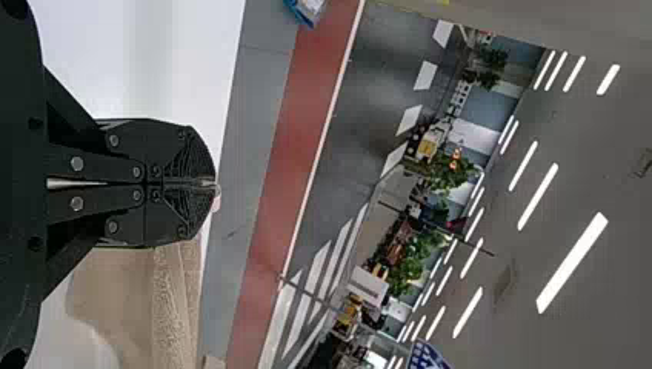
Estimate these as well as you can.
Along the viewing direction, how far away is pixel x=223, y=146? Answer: 1884 mm
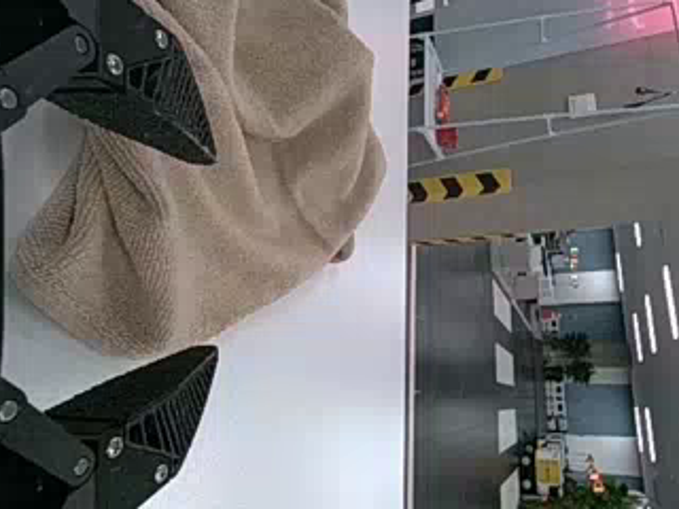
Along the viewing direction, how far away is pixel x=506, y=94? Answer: 2345 mm
